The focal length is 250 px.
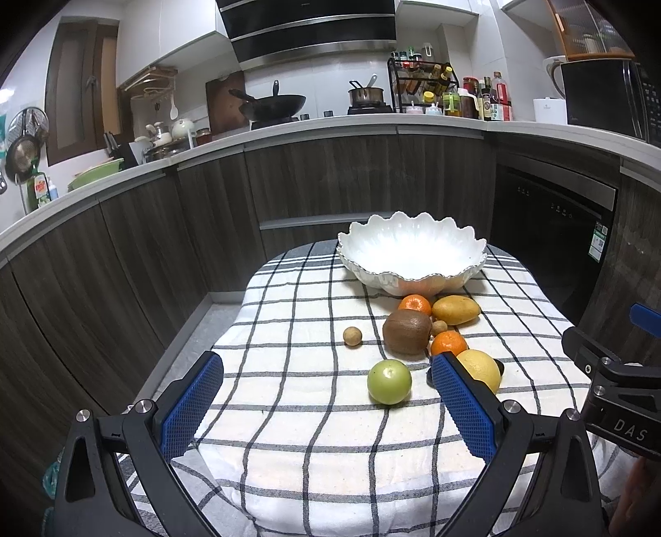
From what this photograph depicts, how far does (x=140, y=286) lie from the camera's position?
0.774m

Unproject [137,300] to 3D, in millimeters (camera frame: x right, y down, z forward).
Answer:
(-709, 73, 754)

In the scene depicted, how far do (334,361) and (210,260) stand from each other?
40.91 inches

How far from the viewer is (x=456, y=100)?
0.769 m

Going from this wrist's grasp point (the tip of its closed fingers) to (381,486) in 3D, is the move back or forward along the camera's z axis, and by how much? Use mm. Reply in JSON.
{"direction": "forward", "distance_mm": 35}

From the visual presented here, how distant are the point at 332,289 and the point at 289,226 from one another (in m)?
0.640

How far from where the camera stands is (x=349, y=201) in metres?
0.952

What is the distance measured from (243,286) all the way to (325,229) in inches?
20.24

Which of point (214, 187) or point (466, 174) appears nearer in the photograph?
point (466, 174)

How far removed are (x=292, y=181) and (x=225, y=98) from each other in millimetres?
913

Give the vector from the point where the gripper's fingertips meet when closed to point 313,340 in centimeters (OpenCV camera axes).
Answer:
(-1.9, 4.8, 21.9)

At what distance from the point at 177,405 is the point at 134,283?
3.108ft

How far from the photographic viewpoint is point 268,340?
356mm

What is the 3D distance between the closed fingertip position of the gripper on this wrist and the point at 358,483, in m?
0.153

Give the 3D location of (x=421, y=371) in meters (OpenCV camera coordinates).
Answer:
(0.112, 0.108, 0.276)

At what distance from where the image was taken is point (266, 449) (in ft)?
0.688

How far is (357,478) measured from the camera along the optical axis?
177 mm

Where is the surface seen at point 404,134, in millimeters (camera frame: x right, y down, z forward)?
(280, -534, 786)

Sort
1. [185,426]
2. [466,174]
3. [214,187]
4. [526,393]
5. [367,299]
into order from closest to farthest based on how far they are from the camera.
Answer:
[185,426] < [526,393] < [367,299] < [466,174] < [214,187]

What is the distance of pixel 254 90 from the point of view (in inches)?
45.54

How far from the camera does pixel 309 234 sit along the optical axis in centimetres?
104.0

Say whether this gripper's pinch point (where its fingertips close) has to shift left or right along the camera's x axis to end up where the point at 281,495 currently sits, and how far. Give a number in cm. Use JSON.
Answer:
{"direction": "left", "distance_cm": 4.1}

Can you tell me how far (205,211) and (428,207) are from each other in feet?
3.114

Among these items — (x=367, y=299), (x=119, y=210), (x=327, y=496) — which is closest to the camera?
(x=327, y=496)

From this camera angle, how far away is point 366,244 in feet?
1.752

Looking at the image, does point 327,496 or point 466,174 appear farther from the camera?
point 466,174
